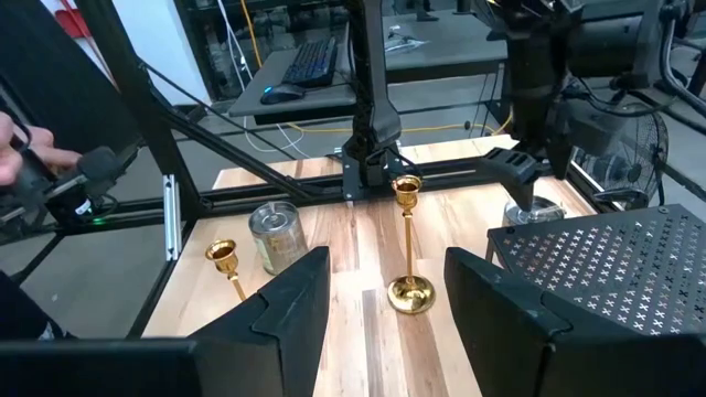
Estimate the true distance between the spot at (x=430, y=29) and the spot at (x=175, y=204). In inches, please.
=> Around 37.0in.
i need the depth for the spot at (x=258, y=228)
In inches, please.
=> Around 20.7in.
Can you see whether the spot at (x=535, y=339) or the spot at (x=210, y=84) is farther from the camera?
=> The spot at (x=210, y=84).
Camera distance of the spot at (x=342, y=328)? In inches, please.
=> Around 18.7in.
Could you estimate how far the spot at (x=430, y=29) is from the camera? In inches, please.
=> Around 45.2in.
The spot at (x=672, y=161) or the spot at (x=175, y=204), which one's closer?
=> The spot at (x=175, y=204).
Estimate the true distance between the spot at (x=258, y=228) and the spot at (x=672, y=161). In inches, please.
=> Around 98.6in.
